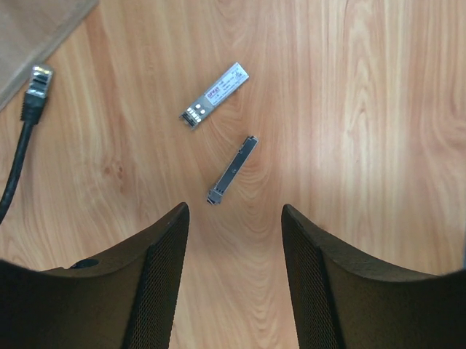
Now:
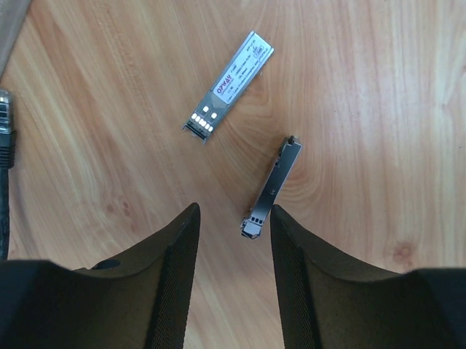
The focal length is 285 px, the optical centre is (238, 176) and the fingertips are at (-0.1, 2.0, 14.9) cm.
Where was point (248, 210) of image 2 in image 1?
[214, 183]
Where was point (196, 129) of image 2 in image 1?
[189, 119]
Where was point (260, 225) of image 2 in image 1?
[221, 195]
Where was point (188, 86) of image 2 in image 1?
[188, 89]
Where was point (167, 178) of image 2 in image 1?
[158, 153]
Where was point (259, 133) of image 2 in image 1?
[231, 130]
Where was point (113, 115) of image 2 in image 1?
[128, 100]
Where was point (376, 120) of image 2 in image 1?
[307, 134]
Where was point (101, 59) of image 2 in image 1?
[129, 60]
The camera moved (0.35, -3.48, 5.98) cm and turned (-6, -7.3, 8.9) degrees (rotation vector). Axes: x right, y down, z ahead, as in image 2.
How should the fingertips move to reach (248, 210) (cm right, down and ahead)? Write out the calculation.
Match in image 1: (214, 183)
Lens distortion: small
Without the rotation = (214, 183) rotated by (6, 7.3, -8.9) degrees = (249, 154)
Disparity in y = 154 - 210 = -56 px
Pixels from centre = 154 - 176 = -22 px
Depth = (focal length * move down - pixels from centre * move ahead) / disparity = (285 * (-3.48) - (-22) * 5.98) / (-56) = (-991.8 - (-131.56)) / (-56) = -860.24 / (-56) = 15.4 cm
Right of the camera = (x - centre x) * depth / focal length = (248 - 238) * 15.4 / 285 = 0.5 cm
Down from the camera = (y - centre y) * depth / focal length = (210 - 176) * 15.4 / 285 = 1.8 cm
Offset = (right, down, depth) - fingertips = (0.5, 1.8, 15.4) - (-0.1, 2.0, 14.9) = (0.6, -0.2, 0.5) cm
Between the fingers? yes
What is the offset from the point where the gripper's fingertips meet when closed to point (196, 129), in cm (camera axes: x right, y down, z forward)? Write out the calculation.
Match in image 1: (189, 119)
Lens distortion: small
Without the rotation = (189, 119) rotated by (6, 7.3, -8.9) degrees = (214, 94)
Disparity in y = 94 - 129 = -35 px
Pixels from centre = 94 - 176 = -82 px
Depth = (focal length * move down - pixels from centre * move ahead) / disparity = (285 * (-3.48) - (-82) * 5.98) / (-35) = (-991.8 - (-490.36)) / (-35) = -501.44 / (-35) = 14.3 cm
Right of the camera = (x - centre x) * depth / focal length = (196 - 238) * 14.3 / 285 = -2.1 cm
Down from the camera = (y - centre y) * depth / focal length = (129 - 176) * 14.3 / 285 = -2.4 cm
Offset = (right, down, depth) - fingertips = (-2.1, -2.4, 14.3) - (-0.1, 2.0, 14.9) = (-2.0, -4.4, -0.6) cm
Between the fingers? no
